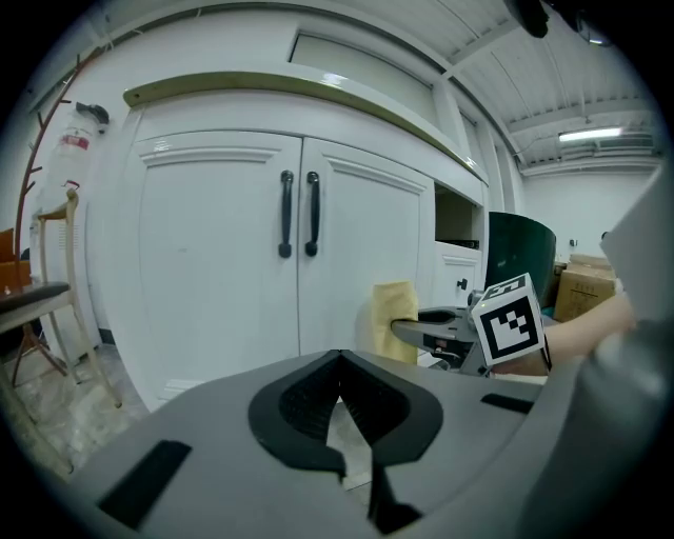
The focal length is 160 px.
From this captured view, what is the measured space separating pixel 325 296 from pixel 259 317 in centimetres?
10.5

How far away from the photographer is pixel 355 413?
0.081 m

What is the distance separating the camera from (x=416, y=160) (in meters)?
0.280

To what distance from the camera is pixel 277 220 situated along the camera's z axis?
0.679 ft

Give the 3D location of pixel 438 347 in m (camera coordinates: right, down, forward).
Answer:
(0.129, 0.099, 0.169)

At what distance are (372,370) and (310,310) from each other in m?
0.172

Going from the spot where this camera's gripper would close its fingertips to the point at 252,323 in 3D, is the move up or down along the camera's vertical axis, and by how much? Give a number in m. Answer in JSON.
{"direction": "down", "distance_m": 0.025}

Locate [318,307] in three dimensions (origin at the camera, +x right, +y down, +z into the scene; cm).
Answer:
(-2.8, 5.9, 24.4)

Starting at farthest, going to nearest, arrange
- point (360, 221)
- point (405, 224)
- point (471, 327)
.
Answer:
point (405, 224) > point (360, 221) > point (471, 327)

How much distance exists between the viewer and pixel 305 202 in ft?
0.711

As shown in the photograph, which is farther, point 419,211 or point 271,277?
point 419,211

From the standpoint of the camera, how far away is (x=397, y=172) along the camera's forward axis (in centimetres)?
26.5

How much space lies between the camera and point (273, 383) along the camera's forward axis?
63 mm

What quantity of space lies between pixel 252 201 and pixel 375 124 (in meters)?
0.270

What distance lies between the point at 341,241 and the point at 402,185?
0.567ft

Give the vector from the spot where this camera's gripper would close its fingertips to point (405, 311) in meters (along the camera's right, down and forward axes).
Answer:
(0.097, 0.009, 0.115)

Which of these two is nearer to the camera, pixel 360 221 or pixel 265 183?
pixel 265 183

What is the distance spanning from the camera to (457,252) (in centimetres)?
35.8

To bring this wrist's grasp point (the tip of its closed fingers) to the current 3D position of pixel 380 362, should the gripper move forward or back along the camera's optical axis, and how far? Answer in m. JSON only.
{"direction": "back", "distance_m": 0.022}

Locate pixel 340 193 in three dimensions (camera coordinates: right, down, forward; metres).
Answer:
(0.006, -0.122, 0.236)

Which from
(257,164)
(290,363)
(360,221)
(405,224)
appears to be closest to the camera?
(290,363)

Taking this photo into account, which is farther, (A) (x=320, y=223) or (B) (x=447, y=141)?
(B) (x=447, y=141)

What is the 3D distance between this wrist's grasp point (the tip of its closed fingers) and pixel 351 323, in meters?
0.165

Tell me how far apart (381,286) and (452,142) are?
1.487 feet

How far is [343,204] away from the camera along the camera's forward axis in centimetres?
24.0

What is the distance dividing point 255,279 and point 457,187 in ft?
1.692

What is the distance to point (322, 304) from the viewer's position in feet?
0.805
